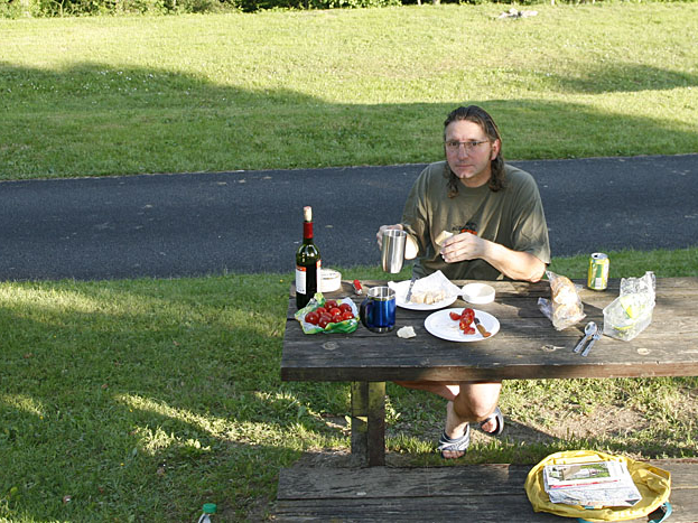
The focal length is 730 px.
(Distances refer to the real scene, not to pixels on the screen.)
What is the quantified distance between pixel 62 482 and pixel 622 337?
2.60 m

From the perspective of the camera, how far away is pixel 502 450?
3625 mm

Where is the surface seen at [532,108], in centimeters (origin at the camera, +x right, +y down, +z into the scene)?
(302, -252, 1195)

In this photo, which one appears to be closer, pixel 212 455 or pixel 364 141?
pixel 212 455

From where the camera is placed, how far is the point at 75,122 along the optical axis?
11.2 meters

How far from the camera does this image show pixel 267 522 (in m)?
3.22

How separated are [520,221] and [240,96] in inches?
460

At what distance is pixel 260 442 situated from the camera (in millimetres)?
3795

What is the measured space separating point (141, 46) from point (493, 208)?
16.7 meters

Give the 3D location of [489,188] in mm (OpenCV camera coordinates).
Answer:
(690, -359, 3585)

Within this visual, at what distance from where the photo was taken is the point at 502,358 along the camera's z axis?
8.83ft

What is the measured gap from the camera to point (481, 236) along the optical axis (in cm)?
365

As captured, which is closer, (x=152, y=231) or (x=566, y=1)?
(x=152, y=231)

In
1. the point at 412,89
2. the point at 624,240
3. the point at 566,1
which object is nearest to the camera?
the point at 624,240

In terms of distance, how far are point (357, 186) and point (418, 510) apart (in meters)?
6.37

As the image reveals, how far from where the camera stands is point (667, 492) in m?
2.50

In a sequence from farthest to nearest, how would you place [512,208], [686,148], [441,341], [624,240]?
[686,148] → [624,240] → [512,208] → [441,341]

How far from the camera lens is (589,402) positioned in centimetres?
416

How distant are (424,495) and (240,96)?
12667 mm

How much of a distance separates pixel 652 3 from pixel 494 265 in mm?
23606

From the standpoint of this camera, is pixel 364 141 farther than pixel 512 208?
Yes

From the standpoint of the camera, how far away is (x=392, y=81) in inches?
608

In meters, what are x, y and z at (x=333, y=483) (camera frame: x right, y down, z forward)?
(-0.06, 0.84, 2.76)
